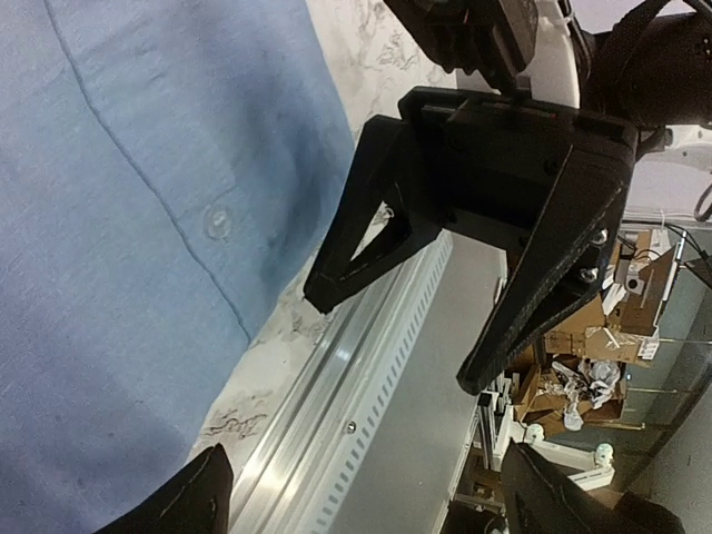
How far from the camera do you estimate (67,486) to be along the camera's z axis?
0.315ft

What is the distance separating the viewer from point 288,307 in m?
0.21

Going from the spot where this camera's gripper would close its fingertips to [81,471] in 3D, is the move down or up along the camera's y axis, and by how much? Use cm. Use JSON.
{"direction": "down", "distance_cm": 2.3}

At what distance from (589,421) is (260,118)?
4.37 m

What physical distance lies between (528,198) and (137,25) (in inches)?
6.56

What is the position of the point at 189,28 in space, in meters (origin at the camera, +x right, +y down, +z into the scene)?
(-0.071, -0.101, 0.120)

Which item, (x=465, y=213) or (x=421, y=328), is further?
(x=421, y=328)

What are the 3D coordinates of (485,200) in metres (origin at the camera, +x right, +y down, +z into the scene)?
(0.053, -0.032, 0.156)

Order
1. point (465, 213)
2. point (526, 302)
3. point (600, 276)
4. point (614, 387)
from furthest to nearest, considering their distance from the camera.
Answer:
1. point (614, 387)
2. point (465, 213)
3. point (600, 276)
4. point (526, 302)

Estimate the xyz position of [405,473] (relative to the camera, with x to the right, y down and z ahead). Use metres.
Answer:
(0.048, 0.225, 0.383)

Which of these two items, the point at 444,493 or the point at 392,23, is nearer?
the point at 392,23

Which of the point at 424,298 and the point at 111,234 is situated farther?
the point at 424,298

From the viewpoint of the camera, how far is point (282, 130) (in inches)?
6.96

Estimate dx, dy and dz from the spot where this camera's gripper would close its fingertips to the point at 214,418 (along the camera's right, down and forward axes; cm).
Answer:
(-7.3, 1.7, 7.0)

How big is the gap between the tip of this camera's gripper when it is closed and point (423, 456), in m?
0.39

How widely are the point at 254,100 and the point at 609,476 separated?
3.687 feet

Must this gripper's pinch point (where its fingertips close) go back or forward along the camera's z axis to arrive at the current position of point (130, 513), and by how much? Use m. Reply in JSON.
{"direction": "back", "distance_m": 0.037}

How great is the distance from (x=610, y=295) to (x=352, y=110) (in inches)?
105.65

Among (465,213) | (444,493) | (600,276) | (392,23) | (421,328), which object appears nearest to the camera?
(600,276)

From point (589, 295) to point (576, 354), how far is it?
319.6 cm

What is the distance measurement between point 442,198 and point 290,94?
95 millimetres

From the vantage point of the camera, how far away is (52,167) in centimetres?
9.0

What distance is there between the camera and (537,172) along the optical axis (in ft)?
0.41

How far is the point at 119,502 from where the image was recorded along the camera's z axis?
0.11m

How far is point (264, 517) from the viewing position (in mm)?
191

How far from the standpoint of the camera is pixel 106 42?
93mm

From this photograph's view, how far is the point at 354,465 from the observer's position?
0.924 ft
